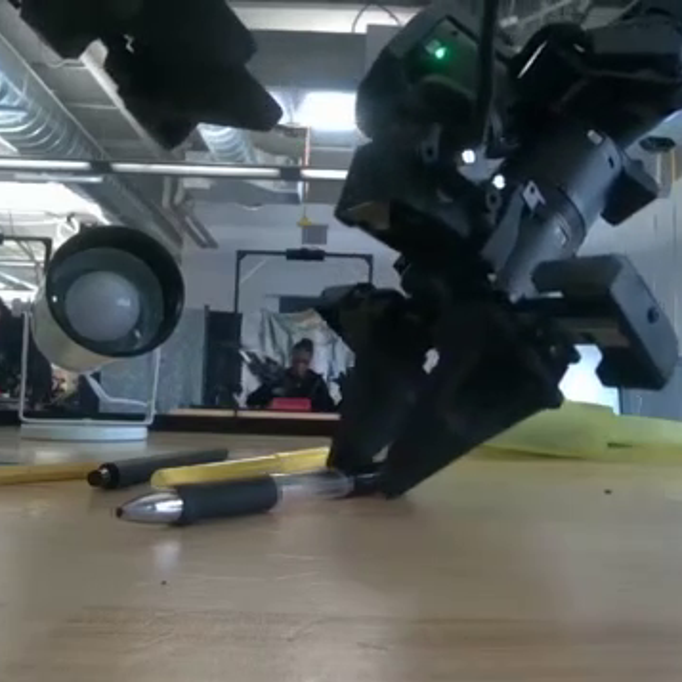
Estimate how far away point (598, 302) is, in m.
0.20
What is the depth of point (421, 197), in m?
0.24
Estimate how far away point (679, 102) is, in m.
0.30
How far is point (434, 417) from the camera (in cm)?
24.1
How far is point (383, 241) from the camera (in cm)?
28.9
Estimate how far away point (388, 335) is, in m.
0.29
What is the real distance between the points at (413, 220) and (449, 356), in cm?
5.9
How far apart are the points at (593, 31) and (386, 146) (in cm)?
12.1
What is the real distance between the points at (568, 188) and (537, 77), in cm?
6.4
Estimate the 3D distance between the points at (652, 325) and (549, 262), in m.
0.04
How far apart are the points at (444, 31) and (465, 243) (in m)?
0.11
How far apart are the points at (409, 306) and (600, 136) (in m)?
0.12
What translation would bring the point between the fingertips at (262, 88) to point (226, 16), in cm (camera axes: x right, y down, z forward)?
-0.9, -1.5, -2.2
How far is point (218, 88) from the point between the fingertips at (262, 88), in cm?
3.5
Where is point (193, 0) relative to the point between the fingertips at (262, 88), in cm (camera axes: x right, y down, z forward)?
-1.9, -2.0, -2.3
